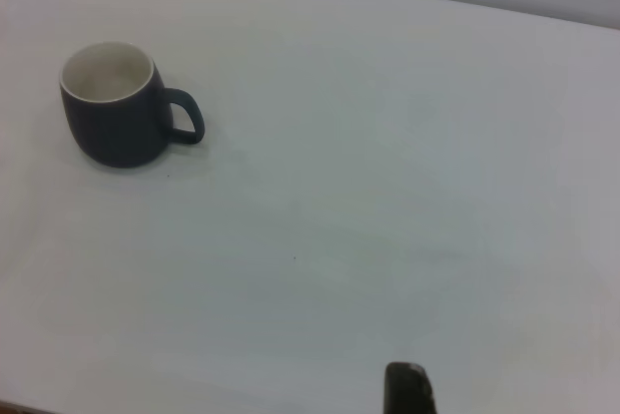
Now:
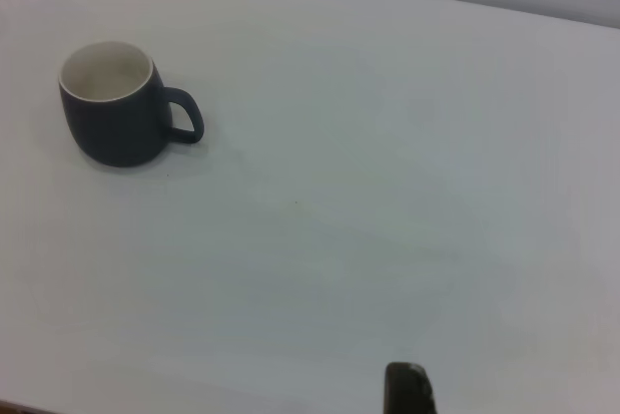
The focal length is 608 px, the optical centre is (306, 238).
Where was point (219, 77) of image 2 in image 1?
[220, 78]
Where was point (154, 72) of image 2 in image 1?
[155, 73]
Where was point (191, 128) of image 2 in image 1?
[192, 129]
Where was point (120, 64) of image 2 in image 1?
[121, 65]
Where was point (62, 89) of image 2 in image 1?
[63, 90]
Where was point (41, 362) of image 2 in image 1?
[42, 362]
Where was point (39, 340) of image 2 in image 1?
[40, 340]
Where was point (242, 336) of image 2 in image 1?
[243, 336]
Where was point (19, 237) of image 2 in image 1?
[20, 237]
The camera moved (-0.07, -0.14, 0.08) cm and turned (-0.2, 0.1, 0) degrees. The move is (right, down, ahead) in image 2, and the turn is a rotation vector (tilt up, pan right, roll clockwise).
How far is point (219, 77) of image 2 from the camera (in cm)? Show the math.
Match in image 1: (220, 78)
Lens distortion: small
With the camera's turn undone = (220, 78) rotated by (0.2, -0.1, 0) degrees = (219, 76)
Disparity in y = 76 - 77 = -1 px, too small to triangulate
Estimated depth: about 65.8 cm
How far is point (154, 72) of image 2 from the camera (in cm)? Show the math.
Match in image 1: (155, 73)
Lens distortion: small
With the camera's turn undone = (155, 73) rotated by (0.2, -0.1, 0) degrees = (154, 71)
Disparity in y = 71 - 72 = -1 px, too small to triangulate
Estimated depth: about 53.0 cm
